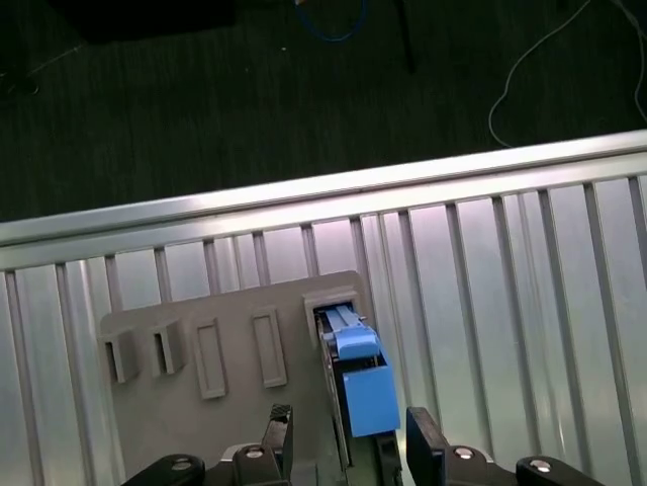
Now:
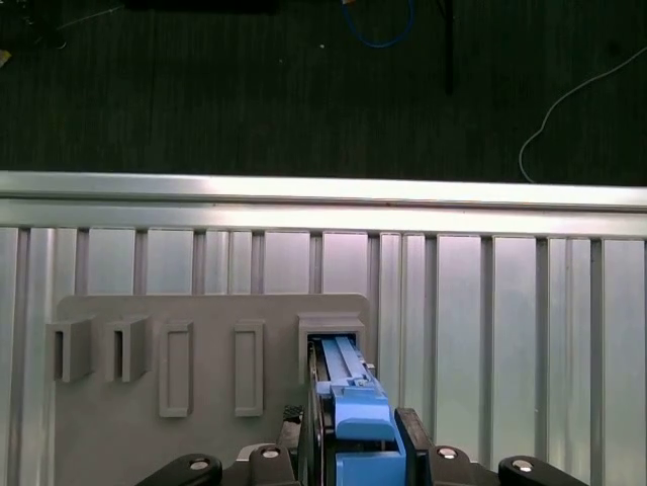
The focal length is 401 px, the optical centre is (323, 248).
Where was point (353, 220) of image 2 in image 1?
[335, 209]
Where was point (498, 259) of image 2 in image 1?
[463, 221]
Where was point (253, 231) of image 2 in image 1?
[252, 233]
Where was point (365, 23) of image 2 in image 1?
[321, 20]
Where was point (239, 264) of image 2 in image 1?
[245, 263]
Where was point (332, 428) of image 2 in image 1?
[337, 357]
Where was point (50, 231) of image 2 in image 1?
[81, 262]
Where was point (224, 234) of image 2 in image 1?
[229, 239]
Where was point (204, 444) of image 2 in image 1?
[243, 417]
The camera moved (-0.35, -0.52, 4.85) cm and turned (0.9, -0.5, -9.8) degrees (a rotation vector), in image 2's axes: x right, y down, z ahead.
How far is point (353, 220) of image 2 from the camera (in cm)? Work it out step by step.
Match in image 1: (335, 209)
Lens distortion: small
Corrected for the turn = (335, 209) rotated by (-0.9, 0.5, 9.8) degrees = (344, 218)
Disparity in x = 344 − 353 = -9 px, too small to triangulate
Estimated depth ≈ 27.7 cm
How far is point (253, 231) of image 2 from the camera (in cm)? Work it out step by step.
Match in image 1: (252, 233)
Lens distortion: small
Corrected for the turn = (252, 233) rotated by (-0.9, 0.5, 9.8) degrees = (259, 228)
Disparity in x = 259 − 253 = 6 px, too small to triangulate
Estimated depth ≈ 27.5 cm
